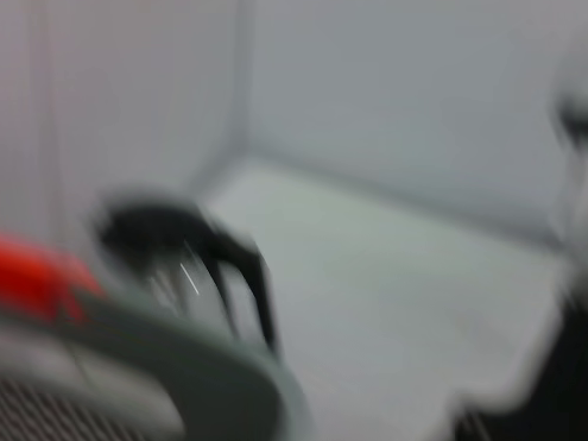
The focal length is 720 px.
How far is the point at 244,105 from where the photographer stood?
86.2cm

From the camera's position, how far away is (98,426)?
0.36 m

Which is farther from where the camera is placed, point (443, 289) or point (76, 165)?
point (443, 289)

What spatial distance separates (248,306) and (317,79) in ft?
1.06

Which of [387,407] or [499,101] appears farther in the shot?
[499,101]

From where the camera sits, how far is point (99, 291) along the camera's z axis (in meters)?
0.32

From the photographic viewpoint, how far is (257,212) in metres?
0.73

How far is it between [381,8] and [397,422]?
17.18 inches

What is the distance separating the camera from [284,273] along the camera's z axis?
655 mm

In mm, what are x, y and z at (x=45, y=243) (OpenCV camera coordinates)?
(-192, 18, 562)

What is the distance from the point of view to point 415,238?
2.421 feet

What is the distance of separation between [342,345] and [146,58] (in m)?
0.30

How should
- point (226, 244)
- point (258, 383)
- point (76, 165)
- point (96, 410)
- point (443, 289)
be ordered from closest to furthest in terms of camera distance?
1. point (258, 383)
2. point (96, 410)
3. point (226, 244)
4. point (76, 165)
5. point (443, 289)

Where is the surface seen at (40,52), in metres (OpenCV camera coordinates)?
(-0.172, -0.114, 0.497)

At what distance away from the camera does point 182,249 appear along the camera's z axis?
0.49 metres

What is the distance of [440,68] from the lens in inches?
30.29

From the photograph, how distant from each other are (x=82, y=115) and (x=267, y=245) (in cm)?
21.4

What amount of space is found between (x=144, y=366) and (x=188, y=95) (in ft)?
1.56

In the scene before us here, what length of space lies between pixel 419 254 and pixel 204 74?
0.30m

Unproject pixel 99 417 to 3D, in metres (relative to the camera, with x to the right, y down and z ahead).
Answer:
(-0.095, 0.096, 0.354)

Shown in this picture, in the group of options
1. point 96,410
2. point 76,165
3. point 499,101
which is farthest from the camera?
point 499,101

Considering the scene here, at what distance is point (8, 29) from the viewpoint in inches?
18.11

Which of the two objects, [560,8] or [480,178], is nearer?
[560,8]
